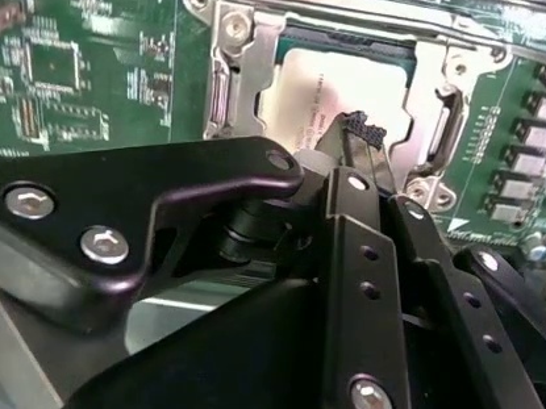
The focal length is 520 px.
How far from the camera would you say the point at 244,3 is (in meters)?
0.151

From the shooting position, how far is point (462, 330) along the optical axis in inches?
3.29

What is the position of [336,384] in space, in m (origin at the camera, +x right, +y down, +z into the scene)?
(0.008, 0.022, 0.064)

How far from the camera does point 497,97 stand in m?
0.165

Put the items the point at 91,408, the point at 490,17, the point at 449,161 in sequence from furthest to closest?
the point at 449,161 > the point at 490,17 > the point at 91,408

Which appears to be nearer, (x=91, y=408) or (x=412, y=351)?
(x=91, y=408)

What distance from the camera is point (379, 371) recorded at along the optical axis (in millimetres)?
68

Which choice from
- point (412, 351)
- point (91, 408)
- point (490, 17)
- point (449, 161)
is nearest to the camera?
point (91, 408)

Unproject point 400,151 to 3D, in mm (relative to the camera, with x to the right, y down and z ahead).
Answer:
(43, -18, 171)

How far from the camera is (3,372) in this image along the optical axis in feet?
0.248

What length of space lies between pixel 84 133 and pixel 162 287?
10.4 centimetres

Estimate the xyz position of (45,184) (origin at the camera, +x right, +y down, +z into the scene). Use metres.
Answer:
(-0.033, -0.003, 0.079)

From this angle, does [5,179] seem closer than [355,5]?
Yes

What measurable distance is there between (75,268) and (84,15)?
0.386 ft

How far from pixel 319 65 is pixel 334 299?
0.096 metres

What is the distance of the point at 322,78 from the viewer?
158mm

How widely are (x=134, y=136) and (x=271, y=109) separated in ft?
0.167

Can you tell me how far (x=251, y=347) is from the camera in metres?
0.074

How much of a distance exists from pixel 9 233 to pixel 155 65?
110 millimetres

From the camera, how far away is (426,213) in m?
0.127

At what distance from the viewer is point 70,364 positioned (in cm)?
7.0

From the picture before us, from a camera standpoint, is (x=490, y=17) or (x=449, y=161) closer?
(x=490, y=17)

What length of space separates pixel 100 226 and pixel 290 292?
0.103ft
